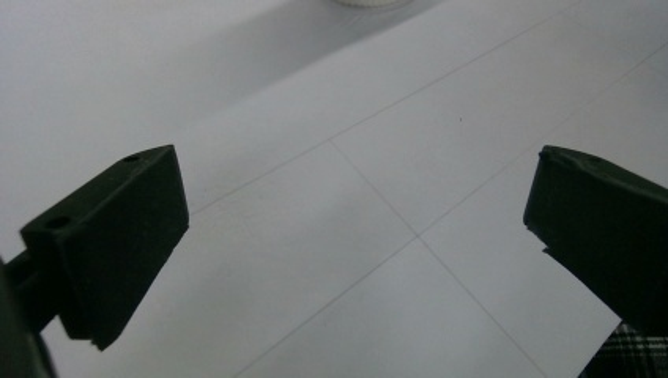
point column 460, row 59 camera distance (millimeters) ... 307
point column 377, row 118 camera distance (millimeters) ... 263
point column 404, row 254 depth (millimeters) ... 207
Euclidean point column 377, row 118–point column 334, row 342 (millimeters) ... 162
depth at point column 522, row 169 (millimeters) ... 247
